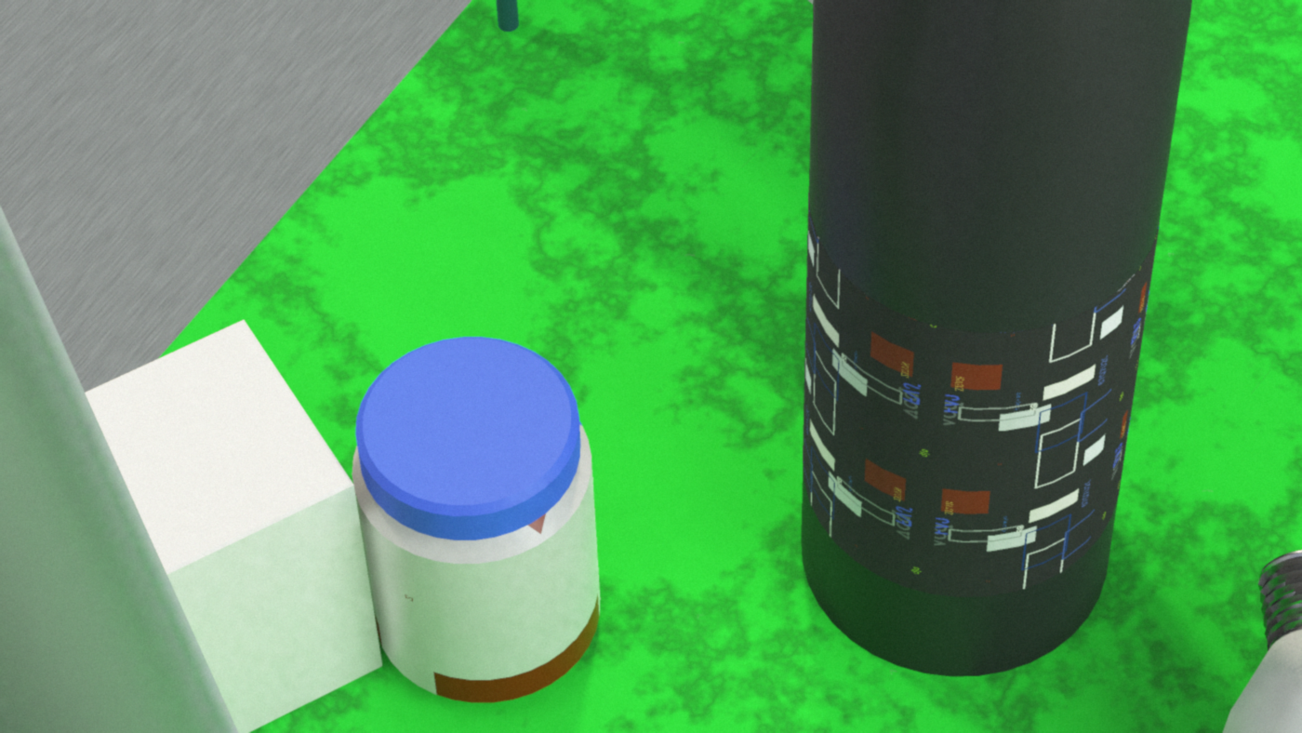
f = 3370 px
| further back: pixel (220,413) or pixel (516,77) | pixel (516,77) |
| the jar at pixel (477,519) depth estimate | 86.7 centimetres |
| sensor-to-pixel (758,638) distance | 95.0 centimetres |
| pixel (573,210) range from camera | 104.8 centimetres |
